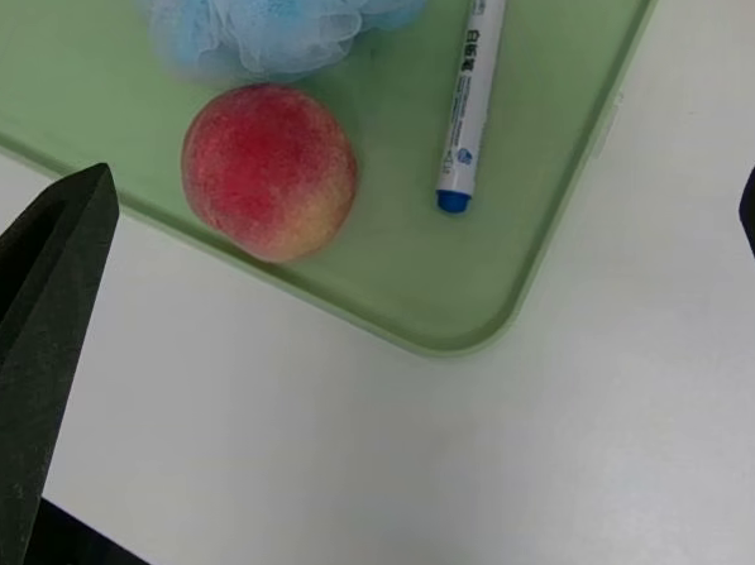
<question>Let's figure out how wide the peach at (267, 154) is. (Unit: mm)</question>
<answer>73</answer>
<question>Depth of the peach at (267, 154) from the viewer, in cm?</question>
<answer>31.7</answer>
